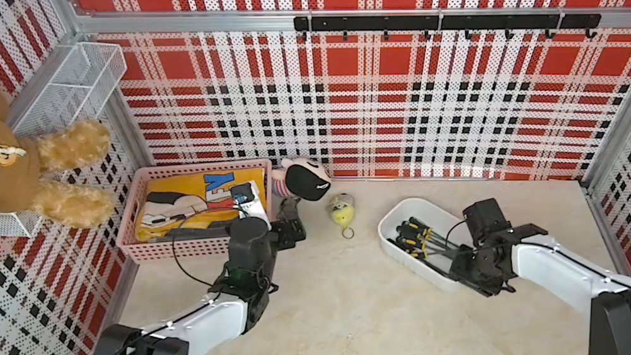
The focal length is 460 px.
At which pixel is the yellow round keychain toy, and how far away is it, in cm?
(341, 209), 111.7 cm
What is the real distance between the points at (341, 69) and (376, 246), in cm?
41.6
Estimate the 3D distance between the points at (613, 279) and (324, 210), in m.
0.730
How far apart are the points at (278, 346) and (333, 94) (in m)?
0.584
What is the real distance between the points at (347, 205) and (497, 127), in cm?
43.3
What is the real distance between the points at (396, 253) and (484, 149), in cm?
42.2
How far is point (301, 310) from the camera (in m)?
0.996
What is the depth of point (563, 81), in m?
1.056
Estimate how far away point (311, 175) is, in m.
1.084
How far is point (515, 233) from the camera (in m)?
0.712
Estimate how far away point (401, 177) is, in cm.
129.7
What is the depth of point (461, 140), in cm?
121.0
